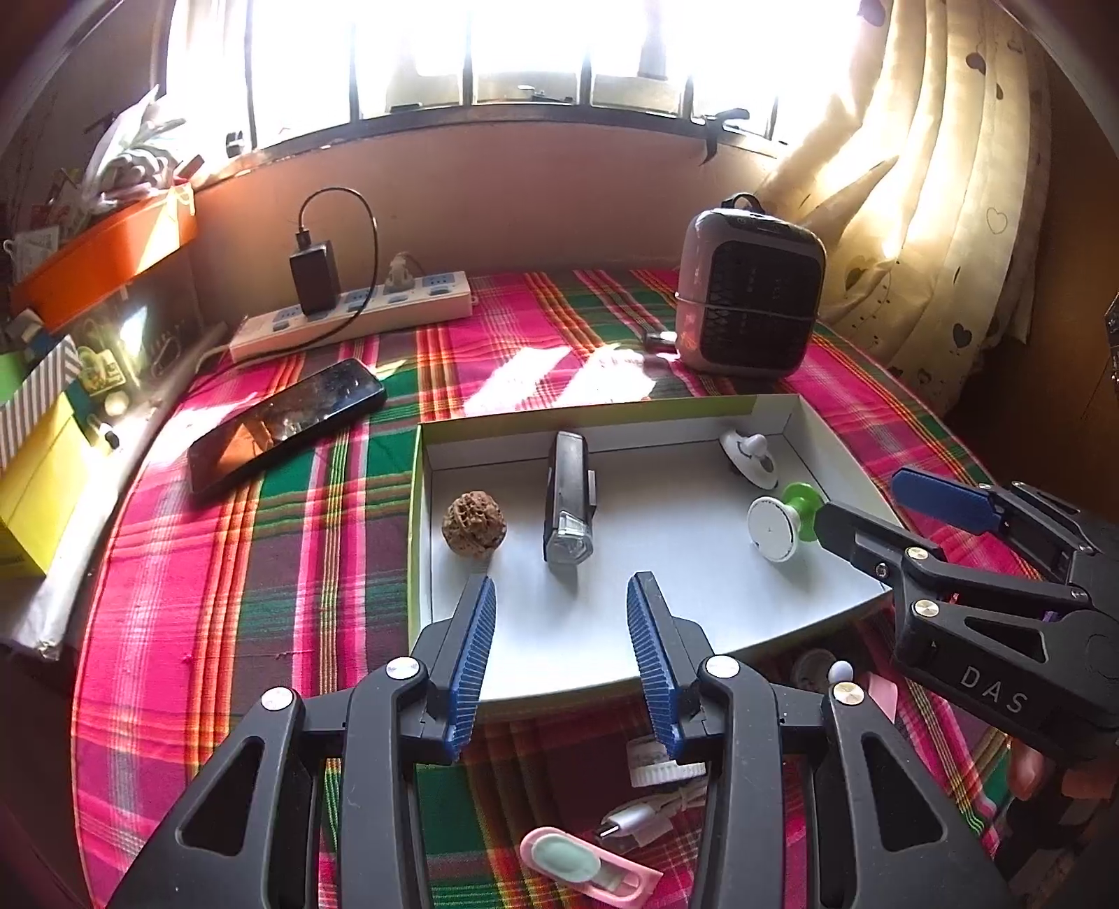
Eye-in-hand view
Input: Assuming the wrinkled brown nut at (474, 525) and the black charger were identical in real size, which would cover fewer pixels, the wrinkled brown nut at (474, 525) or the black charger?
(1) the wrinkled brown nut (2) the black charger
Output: 2
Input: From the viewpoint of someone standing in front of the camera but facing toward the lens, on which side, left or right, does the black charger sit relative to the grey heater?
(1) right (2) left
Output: 1
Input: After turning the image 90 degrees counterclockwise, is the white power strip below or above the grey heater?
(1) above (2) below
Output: 2
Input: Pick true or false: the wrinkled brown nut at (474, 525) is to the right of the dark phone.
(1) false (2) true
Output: 2
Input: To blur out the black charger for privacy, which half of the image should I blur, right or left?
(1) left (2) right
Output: 1
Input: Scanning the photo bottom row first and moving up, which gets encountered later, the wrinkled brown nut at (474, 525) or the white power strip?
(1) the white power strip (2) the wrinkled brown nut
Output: 1
